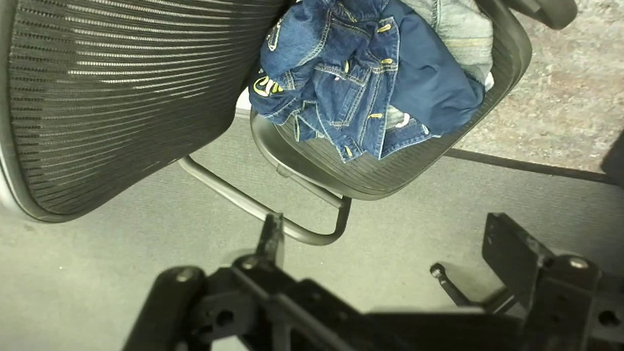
- Depth of the spot at (350,85) from the viewer? Give it in centimetres. Tell me briefly.
- Maybe 65.6 cm.
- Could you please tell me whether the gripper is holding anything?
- No, the gripper's jaws are open and nothing is between them.
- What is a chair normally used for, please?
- A chair is normally used for sitting on.
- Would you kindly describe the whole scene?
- A pile of clothes, mostly blue denim, lies on the seat of a dark mesh chair with a metal frame. Another mesh chair back is at the upper left, and the floor is mostly plain grey with a mottled, brownish area at the upper right. Dark gripper parts show along the bottom of the view.
